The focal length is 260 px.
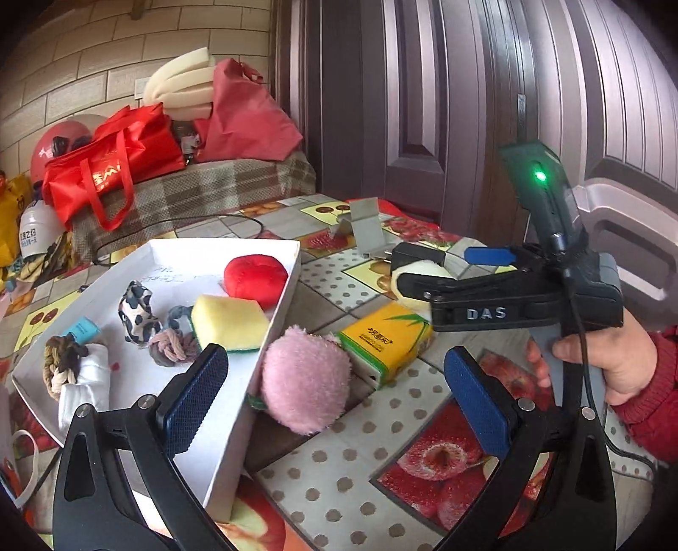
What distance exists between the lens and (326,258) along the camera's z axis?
1.243 ft

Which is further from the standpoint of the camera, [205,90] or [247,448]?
[205,90]

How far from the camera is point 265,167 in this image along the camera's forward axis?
0.65 m

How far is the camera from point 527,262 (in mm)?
169

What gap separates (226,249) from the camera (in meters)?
0.33

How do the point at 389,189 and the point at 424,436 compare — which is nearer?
the point at 424,436

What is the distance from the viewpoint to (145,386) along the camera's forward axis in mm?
159

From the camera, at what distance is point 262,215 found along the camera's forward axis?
54.4 cm

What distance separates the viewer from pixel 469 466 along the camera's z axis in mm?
119

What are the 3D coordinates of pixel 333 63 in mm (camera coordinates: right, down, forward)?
(-7, -685, 631)

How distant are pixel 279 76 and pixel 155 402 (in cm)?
101.9

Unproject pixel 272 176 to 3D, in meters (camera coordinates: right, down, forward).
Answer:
(-0.175, -0.279, 0.668)

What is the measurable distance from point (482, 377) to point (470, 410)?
0.01 meters

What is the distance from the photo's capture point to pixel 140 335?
7.35 inches

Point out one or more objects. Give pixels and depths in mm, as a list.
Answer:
- yellow sponge (229, 316): 185 mm
- white box (278, 313): 211 mm
- pink plush ball (305, 379): 142 mm
- yellow tissue pack (383, 341): 193 mm
- grey metal stand (364, 226): 391 mm
- red plush (255, 274): 236 mm

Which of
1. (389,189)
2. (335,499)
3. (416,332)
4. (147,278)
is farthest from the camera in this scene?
(389,189)

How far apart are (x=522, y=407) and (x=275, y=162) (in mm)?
731

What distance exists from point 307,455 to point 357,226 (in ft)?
1.04
